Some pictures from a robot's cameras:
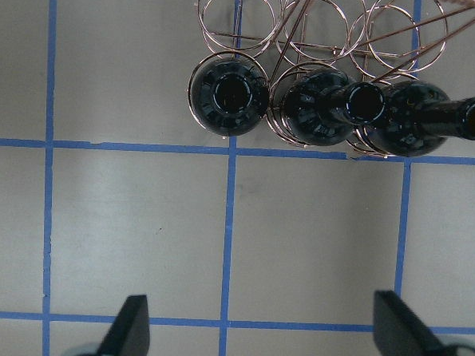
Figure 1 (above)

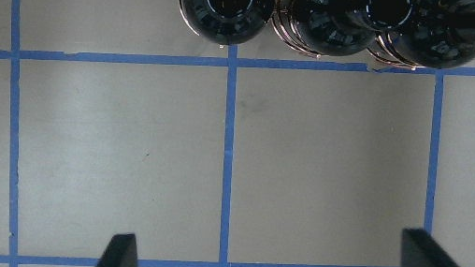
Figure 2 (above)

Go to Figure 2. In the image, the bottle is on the right.
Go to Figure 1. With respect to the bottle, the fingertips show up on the left side of the frame.
